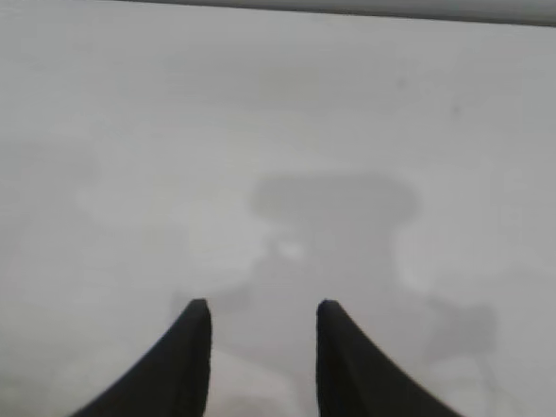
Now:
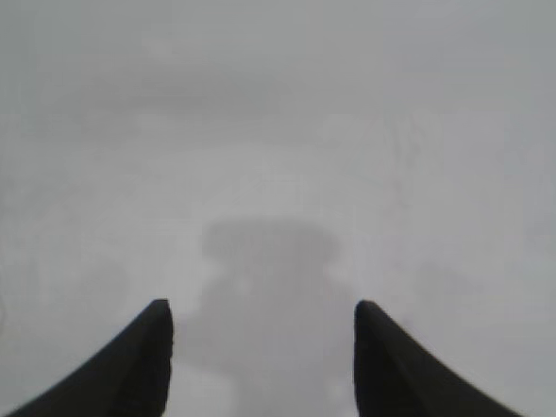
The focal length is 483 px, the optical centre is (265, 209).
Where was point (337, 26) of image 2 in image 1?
out of view
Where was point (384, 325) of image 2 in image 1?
on the gripper
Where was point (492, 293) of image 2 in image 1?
out of view
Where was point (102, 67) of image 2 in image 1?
out of view
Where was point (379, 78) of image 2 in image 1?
out of view
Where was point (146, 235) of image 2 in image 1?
out of view
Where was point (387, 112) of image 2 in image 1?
out of view
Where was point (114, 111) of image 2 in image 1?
out of view
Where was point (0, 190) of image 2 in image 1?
out of view
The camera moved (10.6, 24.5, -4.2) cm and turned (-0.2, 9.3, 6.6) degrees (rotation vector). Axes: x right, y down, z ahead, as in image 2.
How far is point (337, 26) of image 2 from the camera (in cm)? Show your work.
In image 1: out of view, so can't triangulate
Depth ~ 31.7 cm
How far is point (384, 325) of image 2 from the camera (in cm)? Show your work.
In image 1: it moves with the camera, so can't triangulate
Depth ~ 10.6 cm
